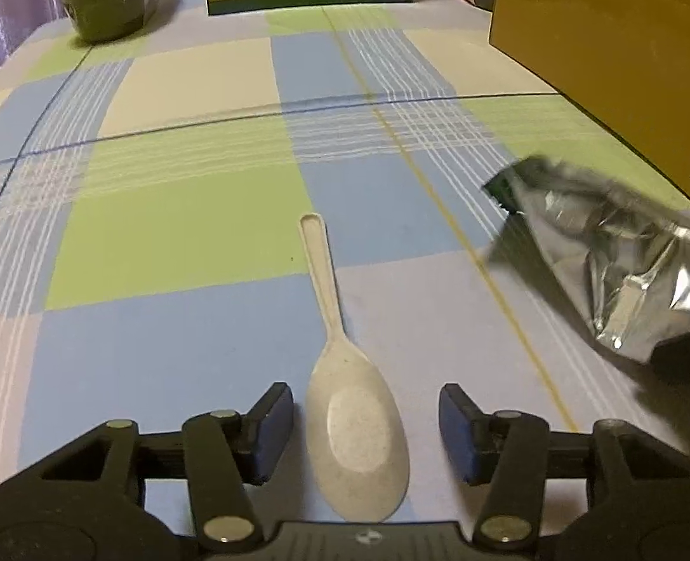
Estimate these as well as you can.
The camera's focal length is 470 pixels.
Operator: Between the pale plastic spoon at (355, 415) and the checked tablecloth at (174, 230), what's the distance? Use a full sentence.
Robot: A string stretched from the pale plastic spoon at (355, 415) to the checked tablecloth at (174, 230) would measure 0.150 metres.
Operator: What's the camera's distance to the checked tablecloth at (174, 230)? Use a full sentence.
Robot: From the lens, the checked tablecloth at (174, 230) is about 0.247 metres away.
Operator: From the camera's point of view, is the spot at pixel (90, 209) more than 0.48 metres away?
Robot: no
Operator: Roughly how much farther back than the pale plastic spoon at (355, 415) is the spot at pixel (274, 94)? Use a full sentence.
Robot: Seen from the camera, the spot at pixel (274, 94) lies further off than the pale plastic spoon at (355, 415) by about 0.204 metres.
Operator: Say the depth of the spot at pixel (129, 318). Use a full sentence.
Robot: The spot at pixel (129, 318) appears at a camera distance of 0.205 metres.
